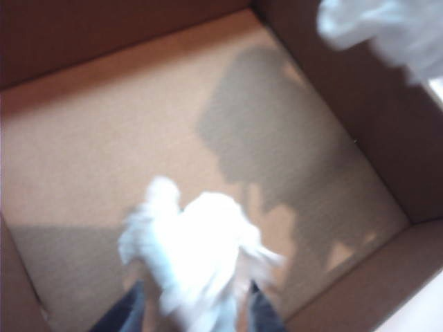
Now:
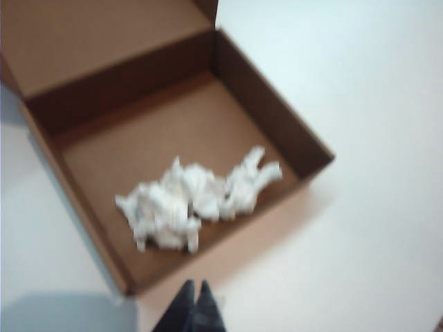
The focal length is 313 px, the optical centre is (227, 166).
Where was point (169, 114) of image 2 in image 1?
[179, 82]
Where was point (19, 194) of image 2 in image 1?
out of view
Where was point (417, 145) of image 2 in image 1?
out of view
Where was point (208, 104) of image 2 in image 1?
[247, 70]
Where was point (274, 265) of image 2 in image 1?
out of view
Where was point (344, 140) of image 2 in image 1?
out of view
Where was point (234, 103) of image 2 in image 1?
[290, 71]
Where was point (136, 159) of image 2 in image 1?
[112, 163]
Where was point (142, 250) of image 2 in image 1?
out of view
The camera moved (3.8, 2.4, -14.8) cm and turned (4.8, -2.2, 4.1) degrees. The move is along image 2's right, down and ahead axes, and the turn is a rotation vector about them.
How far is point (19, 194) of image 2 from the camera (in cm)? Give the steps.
Same point in image 1: out of view, so can't triangulate
Depth ≈ 28.9 cm
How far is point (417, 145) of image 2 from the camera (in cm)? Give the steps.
Same point in image 1: out of view, so can't triangulate
Depth ≈ 37.5 cm
